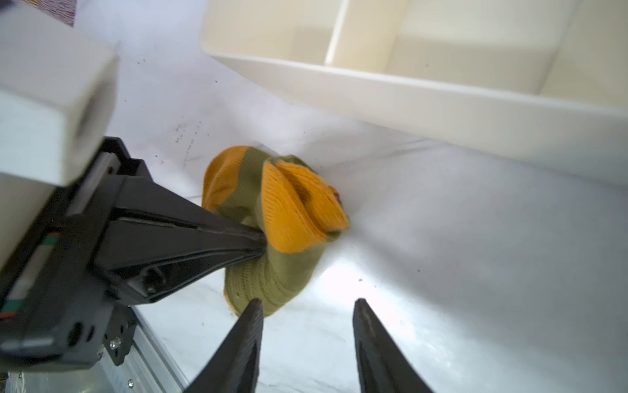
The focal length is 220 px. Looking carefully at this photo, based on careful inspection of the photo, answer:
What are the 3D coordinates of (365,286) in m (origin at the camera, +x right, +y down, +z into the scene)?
(0.037, 0.058, 0.137)

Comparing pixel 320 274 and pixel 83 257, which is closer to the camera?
pixel 83 257

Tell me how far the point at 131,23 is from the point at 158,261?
0.320 metres

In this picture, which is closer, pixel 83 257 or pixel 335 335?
pixel 83 257

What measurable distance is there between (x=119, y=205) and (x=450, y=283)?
0.559 ft

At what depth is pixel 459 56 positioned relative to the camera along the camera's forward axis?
0.364ft

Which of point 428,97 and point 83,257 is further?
point 83,257

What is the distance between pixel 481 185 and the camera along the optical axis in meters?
0.110

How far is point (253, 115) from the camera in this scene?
180 millimetres

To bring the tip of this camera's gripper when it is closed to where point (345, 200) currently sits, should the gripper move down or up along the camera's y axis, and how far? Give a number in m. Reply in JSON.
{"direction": "up", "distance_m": 0.042}

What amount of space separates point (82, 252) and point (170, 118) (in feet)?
0.591

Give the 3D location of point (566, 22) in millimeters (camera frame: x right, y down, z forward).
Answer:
(110, -64, 92)

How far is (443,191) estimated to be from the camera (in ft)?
0.386

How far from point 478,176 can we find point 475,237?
0.094ft

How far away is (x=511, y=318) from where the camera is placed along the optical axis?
10.4 cm

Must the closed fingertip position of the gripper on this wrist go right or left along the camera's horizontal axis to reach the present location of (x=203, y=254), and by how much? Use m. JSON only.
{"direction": "left", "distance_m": 0.054}

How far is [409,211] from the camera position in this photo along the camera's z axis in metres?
0.125

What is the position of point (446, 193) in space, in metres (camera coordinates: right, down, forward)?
(0.075, 0.004, 0.117)

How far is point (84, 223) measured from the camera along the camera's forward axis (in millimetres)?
97

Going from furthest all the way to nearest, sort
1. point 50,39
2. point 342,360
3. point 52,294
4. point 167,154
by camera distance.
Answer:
1. point 167,154
2. point 342,360
3. point 52,294
4. point 50,39

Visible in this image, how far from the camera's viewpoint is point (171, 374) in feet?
0.771

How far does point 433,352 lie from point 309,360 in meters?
0.082

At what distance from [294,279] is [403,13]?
153mm

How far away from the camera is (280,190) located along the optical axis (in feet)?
0.366

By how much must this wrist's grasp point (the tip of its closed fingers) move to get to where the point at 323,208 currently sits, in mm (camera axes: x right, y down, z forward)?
(10, -39, 21)

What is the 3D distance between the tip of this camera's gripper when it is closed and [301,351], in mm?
90

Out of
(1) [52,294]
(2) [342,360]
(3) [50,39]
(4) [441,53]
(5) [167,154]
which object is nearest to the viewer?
(3) [50,39]
